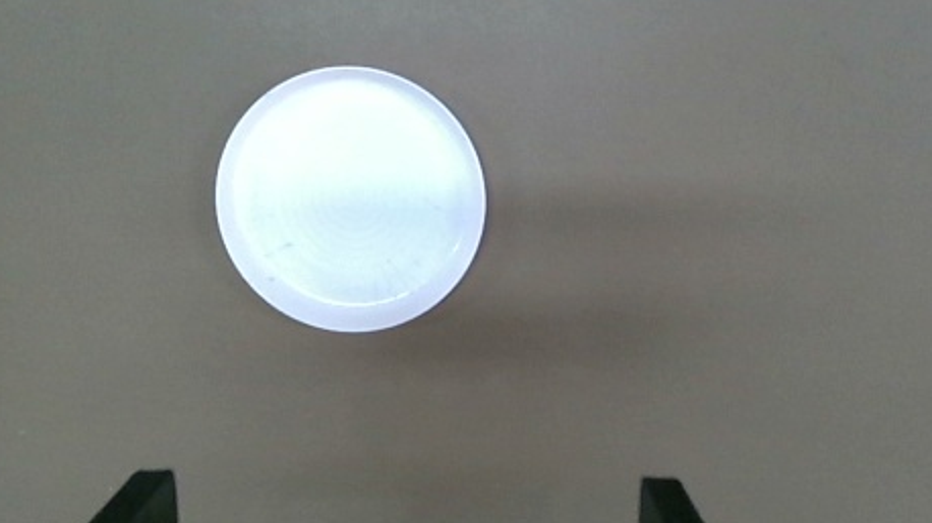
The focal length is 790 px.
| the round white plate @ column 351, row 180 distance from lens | 21.8 inches |
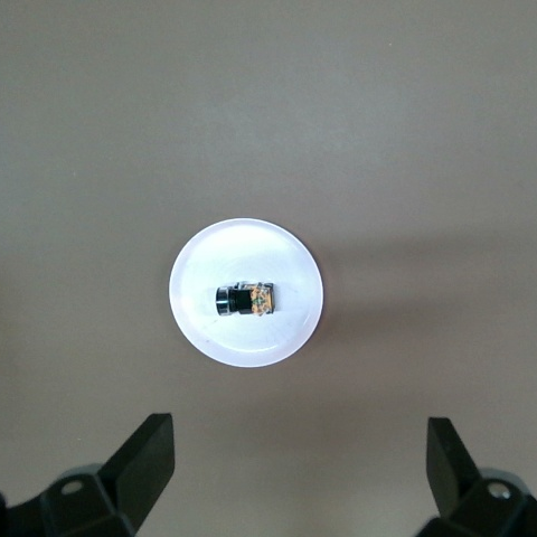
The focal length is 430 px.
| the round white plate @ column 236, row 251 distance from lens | 20.7 inches |
